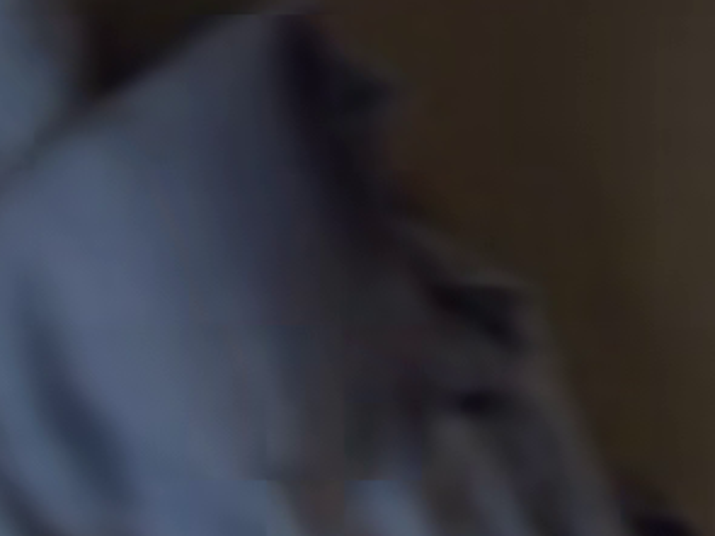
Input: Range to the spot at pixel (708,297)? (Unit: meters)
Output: approximately 0.193 meters
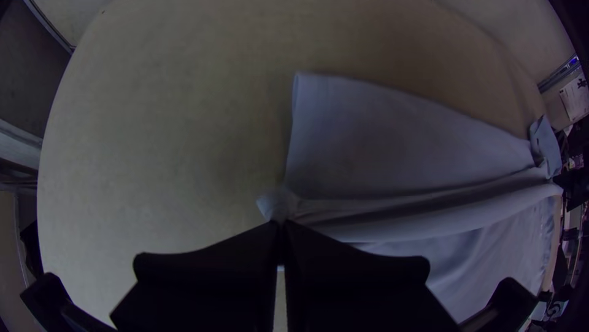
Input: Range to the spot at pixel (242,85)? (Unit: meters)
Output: approximately 0.146 meters
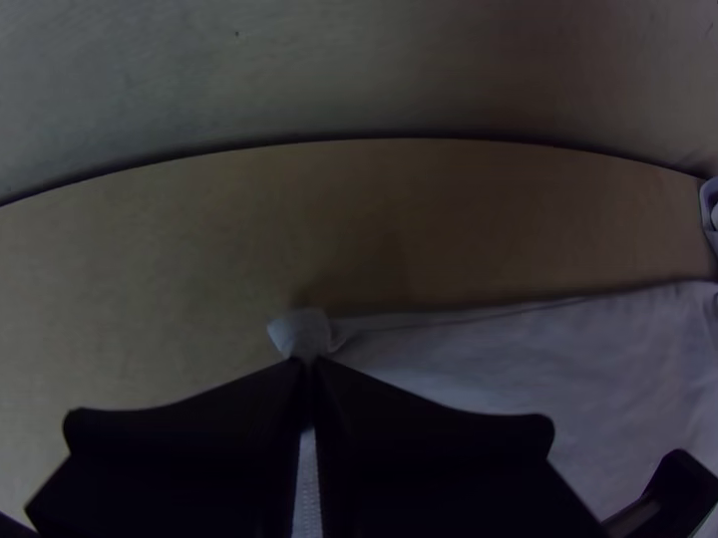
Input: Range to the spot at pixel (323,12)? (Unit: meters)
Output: approximately 0.103 meters
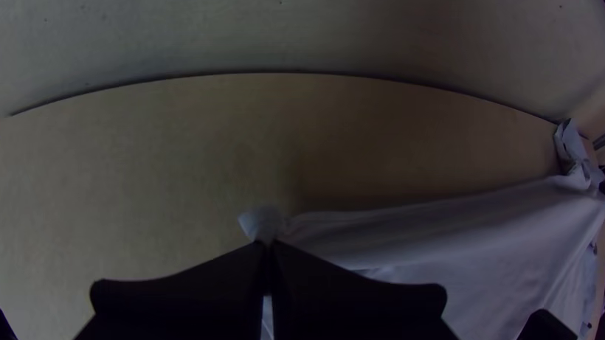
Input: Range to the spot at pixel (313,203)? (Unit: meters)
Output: approximately 0.154 meters
